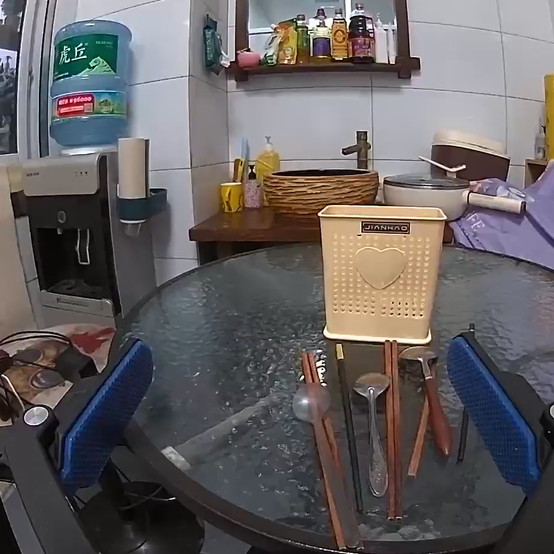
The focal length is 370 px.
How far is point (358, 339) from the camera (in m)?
0.431
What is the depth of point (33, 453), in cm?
5.3
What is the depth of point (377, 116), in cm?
141.2
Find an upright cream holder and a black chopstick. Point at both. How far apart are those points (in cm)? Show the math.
Upright cream holder: pixel (383, 276), depth ≈ 40.6 cm
Black chopstick: pixel (349, 428), depth ≈ 28.1 cm
Difference across the image ≈ 12.9 cm
Depth difference = 40.6 - 28.1 = 12.5 cm
Distance = √(difference across the image² + depth difference²) = √(12.9² + 12.5²) = 18.0 cm
